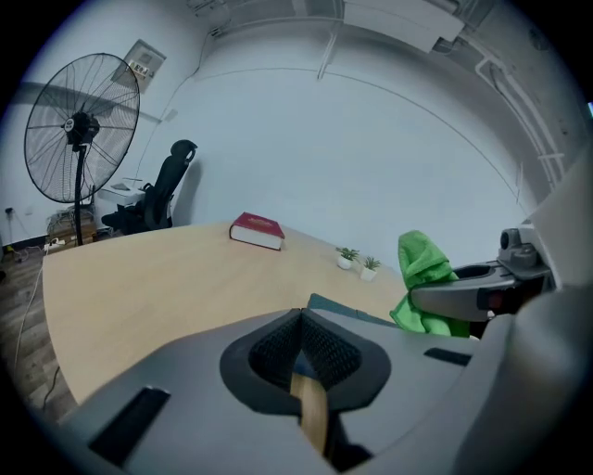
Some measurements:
What's the spatial distance between the point at (354,179) and the point at (351,260) in inches?
25.4 inches.
Work out how far the point at (240,284) is from the point at (340,181). Give it in inches.
35.9 inches.
Depth of the point at (340,181) from the viewer in inches?
35.8 inches.
Of the point at (240,284) and the point at (351,260), which lies nearer to the camera?
The point at (240,284).
Which has the lower depth value, the point at (359,159) or the point at (190,211)?
The point at (359,159).
Which is farther from the spot the photo was taken from, the point at (191,213) or the point at (354,179)?
The point at (191,213).
The point at (190,211) from the point at (191,213), distance in inches?
1.2 inches.
